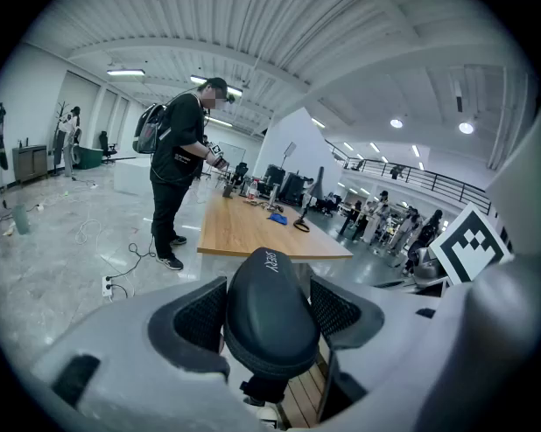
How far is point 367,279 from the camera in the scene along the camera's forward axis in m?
1.772

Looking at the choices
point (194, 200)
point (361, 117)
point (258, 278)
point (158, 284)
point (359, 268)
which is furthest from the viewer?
point (361, 117)

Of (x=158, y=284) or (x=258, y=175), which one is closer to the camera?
(x=158, y=284)

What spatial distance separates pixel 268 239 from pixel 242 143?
5839mm

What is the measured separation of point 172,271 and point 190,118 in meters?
1.272

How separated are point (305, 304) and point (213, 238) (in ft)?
1.677

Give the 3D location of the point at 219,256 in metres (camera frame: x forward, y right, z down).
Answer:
(0.477, -0.196, 0.157)

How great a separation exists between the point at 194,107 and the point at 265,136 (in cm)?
341.2

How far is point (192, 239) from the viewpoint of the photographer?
154.1 cm

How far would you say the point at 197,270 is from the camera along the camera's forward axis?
1.158m

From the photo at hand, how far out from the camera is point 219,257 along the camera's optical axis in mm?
478

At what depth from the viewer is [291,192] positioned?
4.328 m

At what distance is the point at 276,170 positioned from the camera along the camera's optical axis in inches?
150.77

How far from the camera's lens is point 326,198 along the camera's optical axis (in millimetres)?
5246

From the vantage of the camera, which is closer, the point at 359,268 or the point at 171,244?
the point at 171,244

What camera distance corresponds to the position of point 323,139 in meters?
4.570

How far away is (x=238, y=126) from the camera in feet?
16.374

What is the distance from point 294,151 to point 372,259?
12.698 feet

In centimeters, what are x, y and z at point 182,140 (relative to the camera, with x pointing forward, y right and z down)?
(67.2, -55.5, -47.9)

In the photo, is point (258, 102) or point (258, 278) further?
point (258, 102)

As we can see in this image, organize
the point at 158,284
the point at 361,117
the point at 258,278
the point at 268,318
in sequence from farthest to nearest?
the point at 361,117 > the point at 158,284 > the point at 258,278 > the point at 268,318

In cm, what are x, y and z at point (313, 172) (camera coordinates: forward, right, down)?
(481.9, 167.3, -167.0)

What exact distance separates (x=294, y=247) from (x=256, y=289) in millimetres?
639
